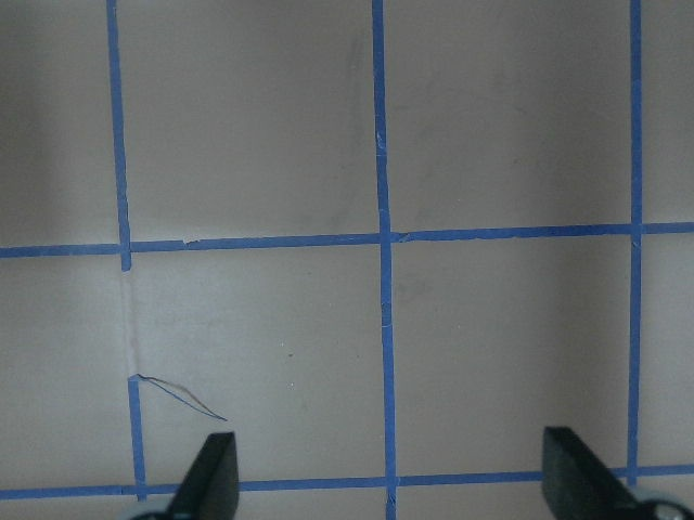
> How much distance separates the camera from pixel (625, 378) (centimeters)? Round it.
49 centimeters.
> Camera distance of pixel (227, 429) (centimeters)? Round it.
49 centimeters.
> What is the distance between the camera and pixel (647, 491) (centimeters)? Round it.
50 centimeters.
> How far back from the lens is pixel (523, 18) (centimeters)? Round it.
46 centimeters.
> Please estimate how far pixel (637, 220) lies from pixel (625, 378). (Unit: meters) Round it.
0.15 meters.
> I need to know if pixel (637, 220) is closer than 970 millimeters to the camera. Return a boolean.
True
